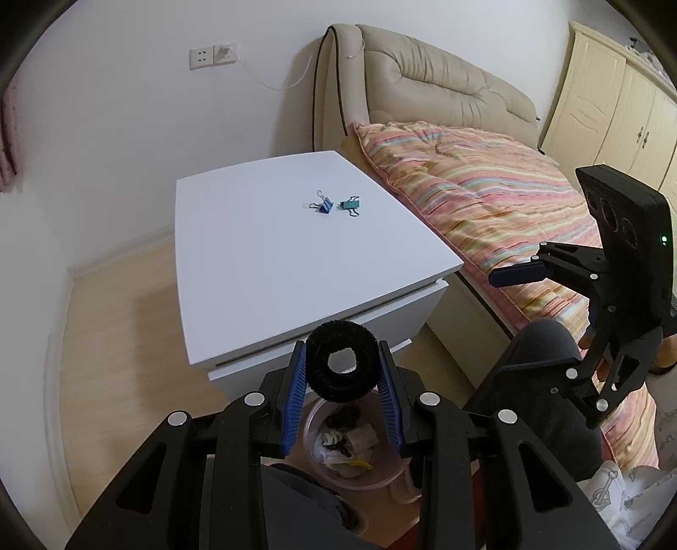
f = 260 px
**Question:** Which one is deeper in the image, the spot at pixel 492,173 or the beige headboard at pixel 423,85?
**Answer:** The beige headboard at pixel 423,85.

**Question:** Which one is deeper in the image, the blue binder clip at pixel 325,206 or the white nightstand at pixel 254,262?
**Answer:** The blue binder clip.

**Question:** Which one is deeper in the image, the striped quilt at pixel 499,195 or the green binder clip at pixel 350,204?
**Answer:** The striped quilt.

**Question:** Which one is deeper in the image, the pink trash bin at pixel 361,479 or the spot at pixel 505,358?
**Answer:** The pink trash bin at pixel 361,479.

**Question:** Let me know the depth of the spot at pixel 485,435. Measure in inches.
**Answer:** 2.4 inches.

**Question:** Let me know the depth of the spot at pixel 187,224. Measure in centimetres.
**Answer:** 31.8 centimetres.

